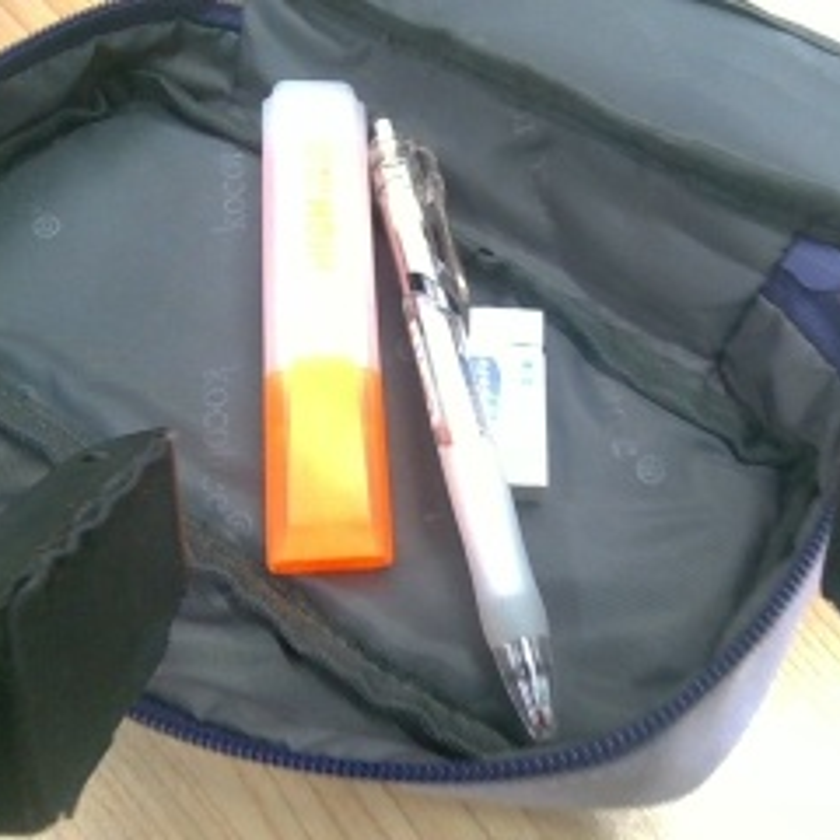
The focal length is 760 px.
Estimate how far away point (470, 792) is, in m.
0.114
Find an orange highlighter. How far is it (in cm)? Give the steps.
Position in the image: (327, 488)
Edges: (265, 328), (377, 325)
Apparent span = sqrt((377 - 265)**2 + (328 - 325)**2) = 112 px
Actual span ~ 2.4 cm
Depth = focal length * actual span / apparent span = 760 * 2.4 / 112 = 16.3 cm
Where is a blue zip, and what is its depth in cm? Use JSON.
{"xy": [820, 313], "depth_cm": 15.9}
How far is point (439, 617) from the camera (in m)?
0.149
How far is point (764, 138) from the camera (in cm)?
17.2
